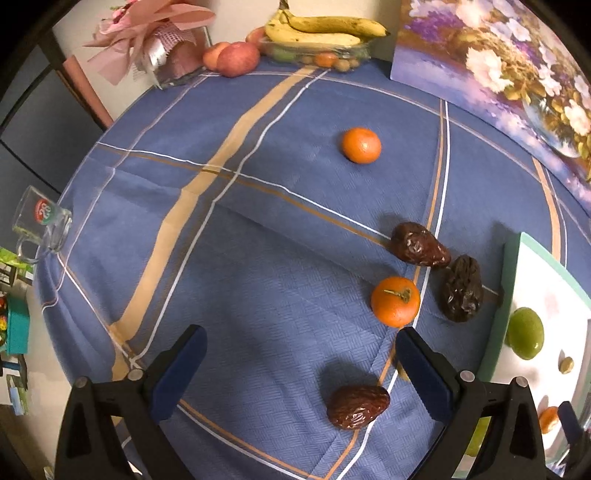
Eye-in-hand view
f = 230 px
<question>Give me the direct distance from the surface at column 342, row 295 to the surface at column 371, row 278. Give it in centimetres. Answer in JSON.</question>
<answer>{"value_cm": 2.6}</answer>
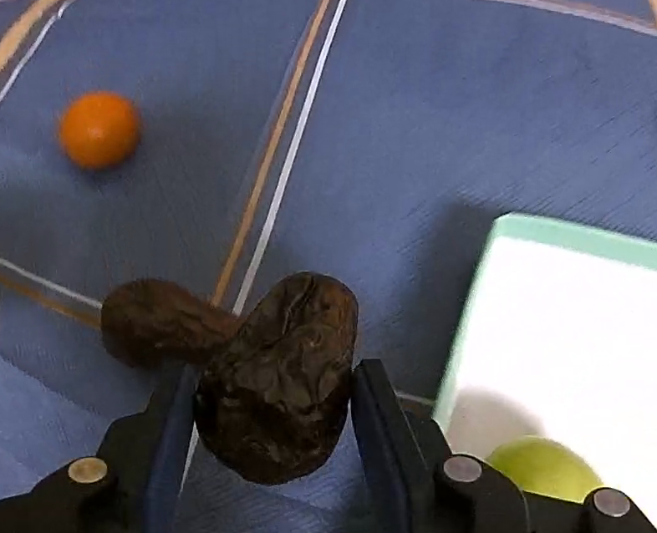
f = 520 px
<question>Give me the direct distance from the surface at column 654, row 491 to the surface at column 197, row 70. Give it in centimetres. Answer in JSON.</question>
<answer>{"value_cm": 27.9}</answer>
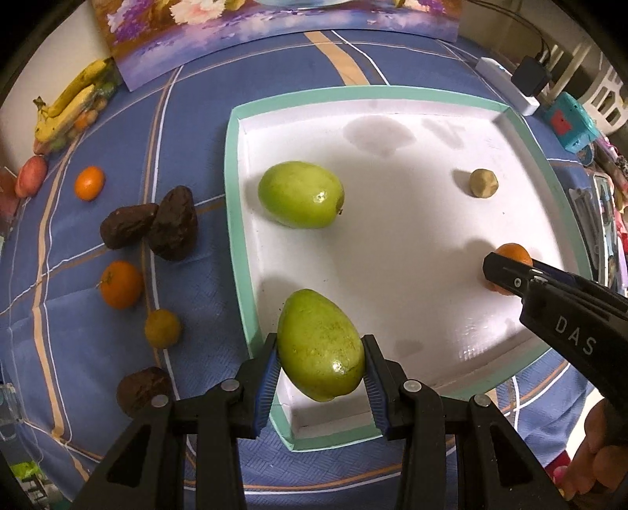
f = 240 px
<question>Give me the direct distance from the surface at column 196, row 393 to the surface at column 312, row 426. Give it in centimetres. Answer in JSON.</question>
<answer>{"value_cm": 7.8}</answer>
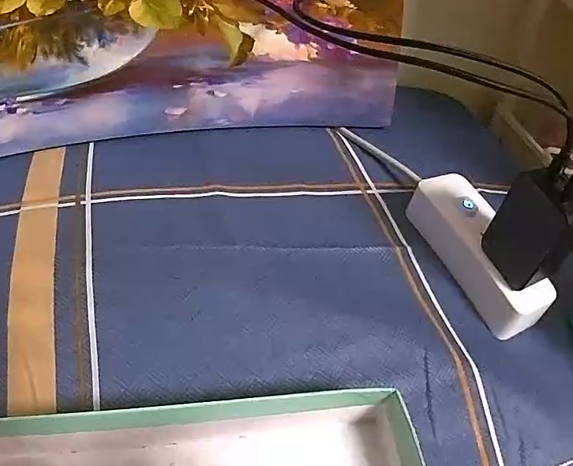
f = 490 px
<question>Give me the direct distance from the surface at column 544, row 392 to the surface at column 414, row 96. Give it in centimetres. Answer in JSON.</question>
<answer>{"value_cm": 33.3}</answer>
